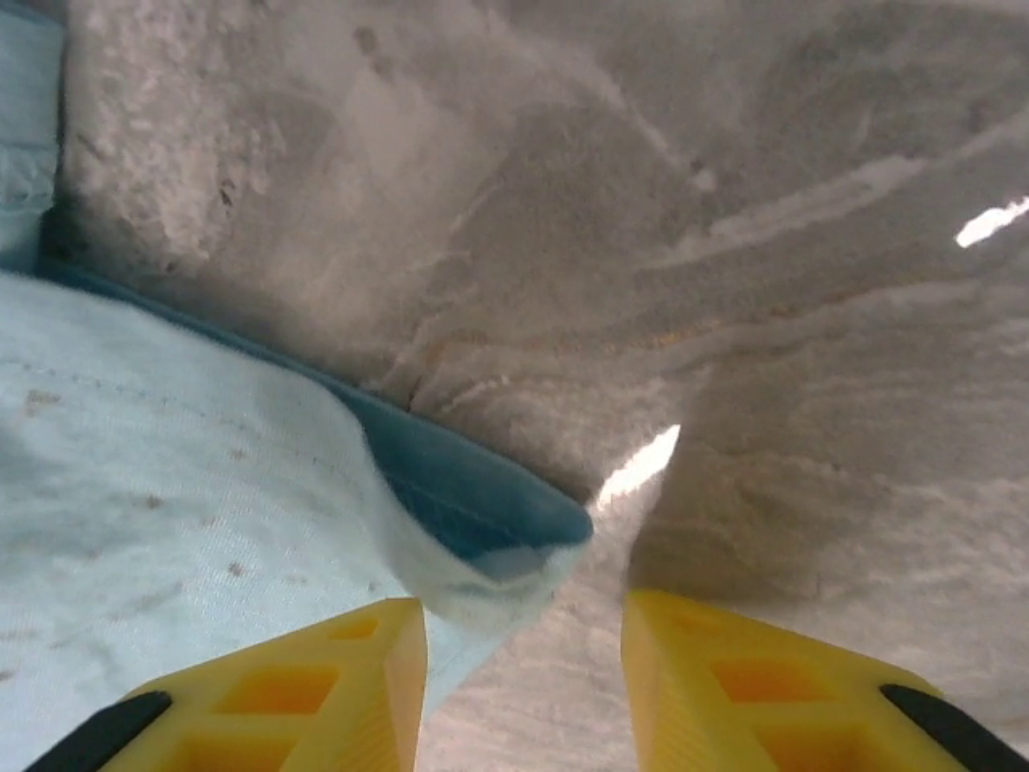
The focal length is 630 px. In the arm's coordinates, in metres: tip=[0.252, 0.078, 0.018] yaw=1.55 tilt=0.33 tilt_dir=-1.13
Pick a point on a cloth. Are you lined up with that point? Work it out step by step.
Cloth: at (29, 39)
Where the gripper would land: (527, 613)
Error right in the image: about -0.056 m
Error up in the image: about 0.076 m
Image right, in the arm's axes = (cos(yaw), sin(yaw)) = (cos(1.55), sin(1.55)) = (0.021, 1.000)
Image up, in the arm's axes = (-sin(yaw), cos(yaw)) = (-1.000, 0.021)
Move = error right * image right + error up * image up = -0.056 * (0.021, 1.000) + 0.076 * (-1.000, 0.021) = (-0.077, -0.054) m
Goal = tip + move = (0.252, 0.078) + (-0.077, -0.054) = (0.175, 0.024) m
Distance to move = sqrt((-0.077)^2 + (-0.054)^2) = 0.094 m
Lined up (within 0.02 m)? 0.094 >= 0.02, so no
